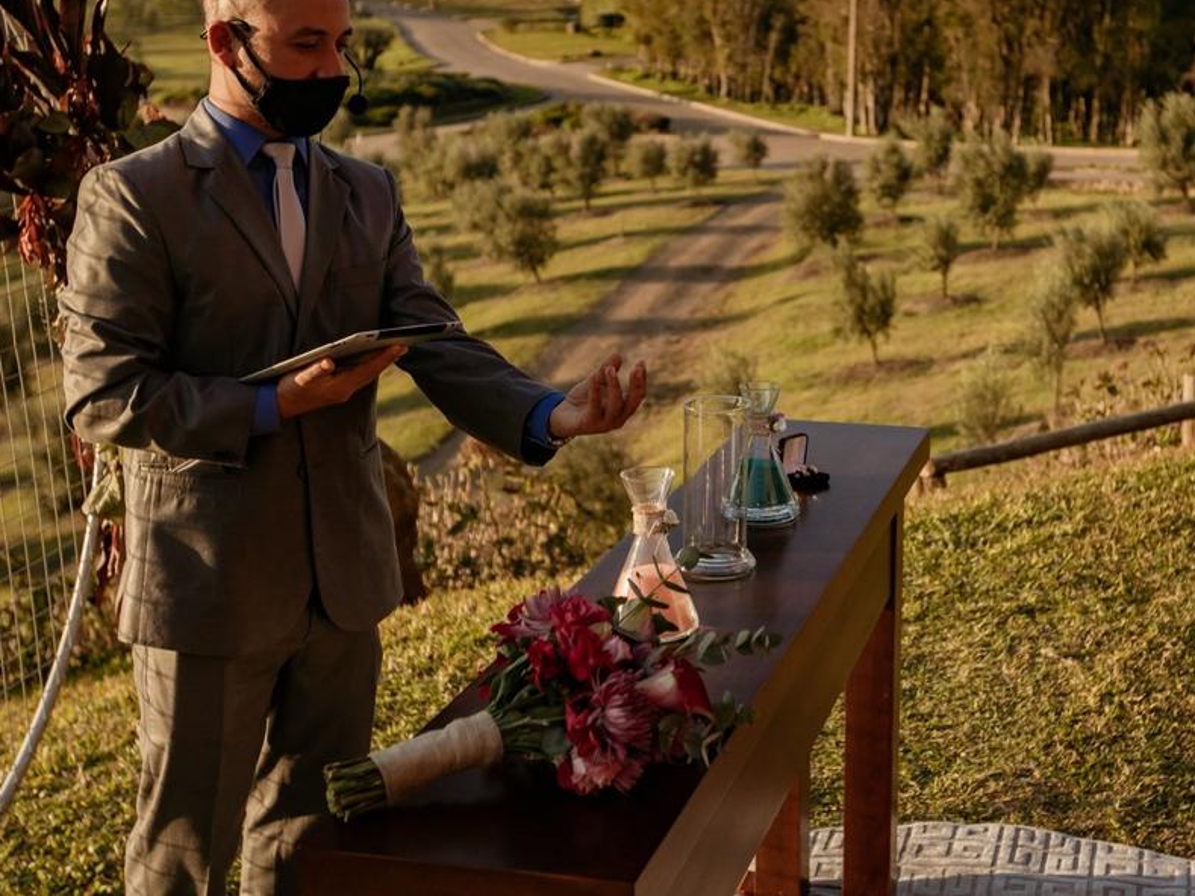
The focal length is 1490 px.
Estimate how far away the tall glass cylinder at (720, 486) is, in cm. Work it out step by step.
Edge pixels: (716, 394), (716, 580)
Physical size ≈ 28.1 cm
Apparent size = 580 - 394 = 186 px
Distance = focal length × physical size / apparent size = 1490 × 28.1 / 186 = 225.1 cm
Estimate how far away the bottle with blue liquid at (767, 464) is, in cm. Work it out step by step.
Edge pixels: (770, 383), (770, 527)
Physical size ≈ 24.2 cm
Apparent size = 527 - 383 = 144 px
Distance = focal length × physical size / apparent size = 1490 × 24.2 / 144 = 250.4 cm
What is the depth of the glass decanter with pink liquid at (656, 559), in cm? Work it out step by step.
Edge pixels: (646, 466), (675, 631)
Physical size ≈ 21.8 cm
Apparent size = √((675 - 646)² + (631 - 466)²) = 168 px
Distance = focal length × physical size / apparent size = 1490 × 21.8 / 168 = 193.3 cm
